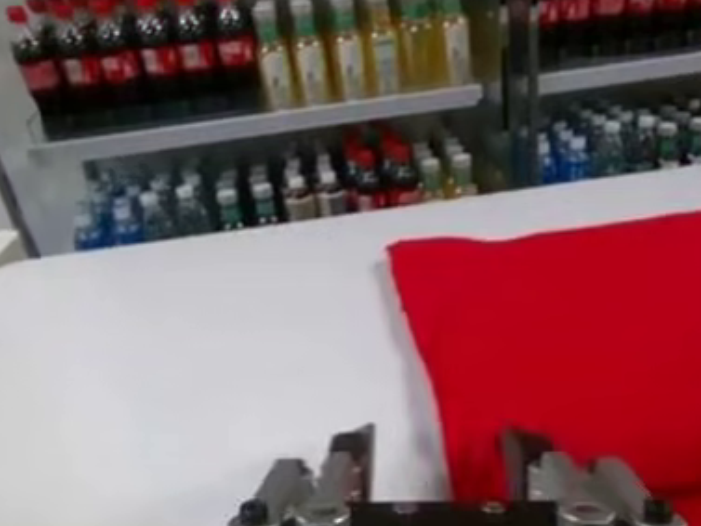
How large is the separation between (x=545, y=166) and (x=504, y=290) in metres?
1.07

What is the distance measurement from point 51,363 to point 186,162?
1.17m

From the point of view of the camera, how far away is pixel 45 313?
0.42m

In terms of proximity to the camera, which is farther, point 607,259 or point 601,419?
point 607,259

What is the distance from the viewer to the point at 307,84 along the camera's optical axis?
4.055 feet

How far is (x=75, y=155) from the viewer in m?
1.22

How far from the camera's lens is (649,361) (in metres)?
0.28

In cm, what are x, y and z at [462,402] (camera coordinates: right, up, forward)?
(5.1, -6.4, 27.4)

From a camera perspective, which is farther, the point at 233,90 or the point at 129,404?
the point at 233,90

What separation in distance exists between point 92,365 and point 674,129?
1.36m

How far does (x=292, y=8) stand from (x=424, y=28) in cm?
25.8

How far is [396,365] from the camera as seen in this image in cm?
31.5

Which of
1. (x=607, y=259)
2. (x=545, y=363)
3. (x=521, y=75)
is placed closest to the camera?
(x=545, y=363)

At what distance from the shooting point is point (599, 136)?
1342 mm

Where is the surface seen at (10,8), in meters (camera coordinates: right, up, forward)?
(-0.606, 0.454, 1.169)

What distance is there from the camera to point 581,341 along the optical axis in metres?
0.30

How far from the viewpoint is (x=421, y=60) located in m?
1.25

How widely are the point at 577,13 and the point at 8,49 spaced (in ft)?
3.63

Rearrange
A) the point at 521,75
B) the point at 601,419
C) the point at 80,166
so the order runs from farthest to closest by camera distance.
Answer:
the point at 80,166 > the point at 521,75 > the point at 601,419

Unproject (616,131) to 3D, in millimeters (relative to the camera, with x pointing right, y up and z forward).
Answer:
(584, 289, 1317)

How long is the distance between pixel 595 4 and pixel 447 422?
48.61 inches

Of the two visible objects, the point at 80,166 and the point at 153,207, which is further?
the point at 80,166

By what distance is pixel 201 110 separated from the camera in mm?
1241
